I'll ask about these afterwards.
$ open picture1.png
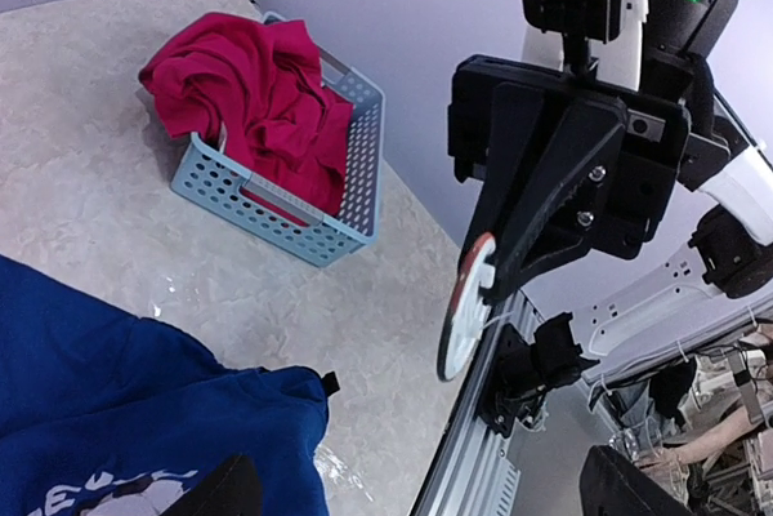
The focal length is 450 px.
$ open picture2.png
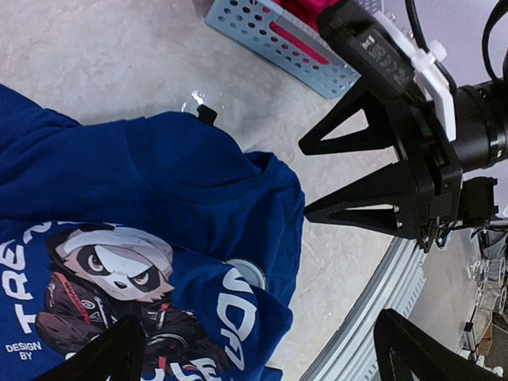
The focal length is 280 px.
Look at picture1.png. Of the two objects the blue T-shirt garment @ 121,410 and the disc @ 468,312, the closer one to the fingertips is the disc.
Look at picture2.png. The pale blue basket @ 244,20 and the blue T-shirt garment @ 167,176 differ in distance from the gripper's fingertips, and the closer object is the blue T-shirt garment.
